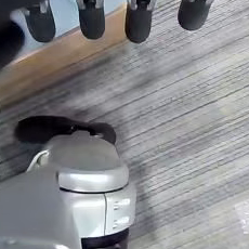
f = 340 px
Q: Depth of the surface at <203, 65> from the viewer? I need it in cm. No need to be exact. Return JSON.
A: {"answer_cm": 65}
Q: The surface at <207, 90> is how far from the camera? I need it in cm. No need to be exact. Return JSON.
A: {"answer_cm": 66}
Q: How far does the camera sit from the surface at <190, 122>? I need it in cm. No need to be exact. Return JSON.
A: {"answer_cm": 66}
